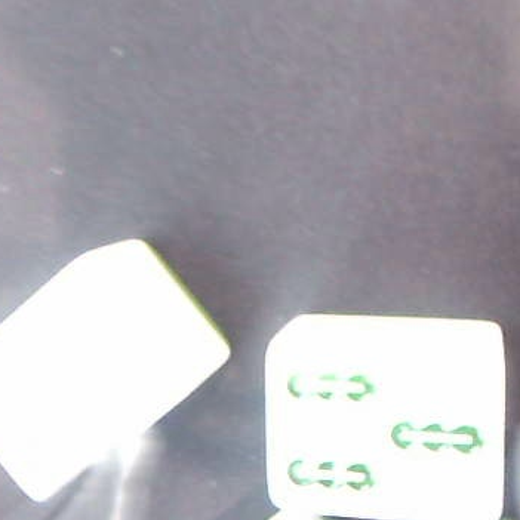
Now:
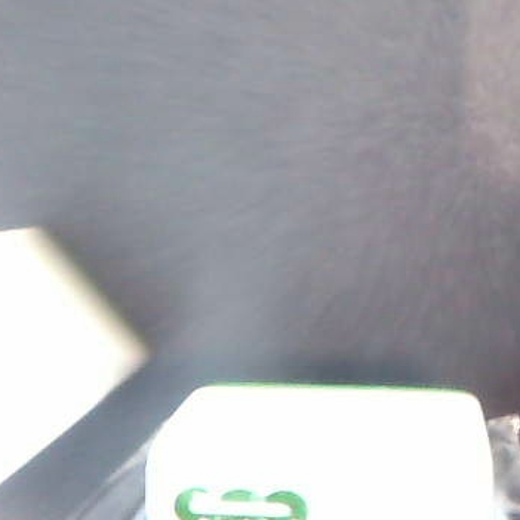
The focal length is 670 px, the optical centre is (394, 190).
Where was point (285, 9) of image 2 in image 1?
[353, 58]
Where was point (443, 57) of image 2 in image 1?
[484, 94]
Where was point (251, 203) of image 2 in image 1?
[324, 217]
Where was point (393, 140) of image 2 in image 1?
[442, 164]
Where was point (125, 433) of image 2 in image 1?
[220, 408]
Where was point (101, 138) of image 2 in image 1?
[204, 164]
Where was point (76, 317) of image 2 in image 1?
[185, 309]
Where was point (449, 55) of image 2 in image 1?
[489, 93]
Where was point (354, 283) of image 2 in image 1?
[410, 284]
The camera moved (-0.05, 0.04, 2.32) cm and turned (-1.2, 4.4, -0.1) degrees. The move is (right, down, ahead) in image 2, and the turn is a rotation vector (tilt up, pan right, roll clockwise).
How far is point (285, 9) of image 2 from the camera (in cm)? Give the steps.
Match in image 1: (353, 58)
Lens distortion: small
With the camera's turn undone = (353, 58) rotated by (1.2, -4.4, 0.1) degrees = (301, 42)
Parallax in y = 42 - 9 = 33 px
Pixels from centre = 42 - 190 = -148 px
Depth = (focal length * move down - pixels from centre * move ahead) / parallax = (670 * 0.04 - (-148) * 2.32) / 33 = (26.8 - (-343.36)) / 33 = 370.16 / 33 = 11.2 cm
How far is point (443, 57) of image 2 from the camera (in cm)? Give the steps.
Match in image 1: (484, 94)
Lens distortion: small
With the camera's turn undone = (484, 94) rotated by (1.2, -4.4, 0.1) degrees = (432, 80)
Parallax in y = 80 - 57 = 23 px
Pixels from centre = 80 - 190 = -110 px
Depth = (focal length * move down - pixels from centre * move ahead) / parallax = (670 * 0.04 - (-110) * 2.32) / 23 = (26.8 - (-255.2)) / 23 = 282 / 23 = 12.3 cm
